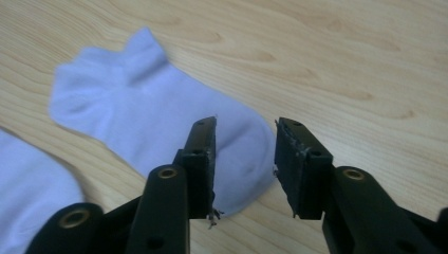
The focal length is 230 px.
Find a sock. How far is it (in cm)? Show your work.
Position in the image: (126, 98)
Edges: (137, 170), (192, 79)
Size in the image = √((192 - 137)² + (170 - 79)²) = 106 px
True size ≈ 8.3 cm
Depth = focal length × true size / size in the image = 230 × 8.3 / 106 = 18.0 cm
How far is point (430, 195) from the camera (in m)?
0.159
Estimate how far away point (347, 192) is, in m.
0.061
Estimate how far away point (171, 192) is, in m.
0.062
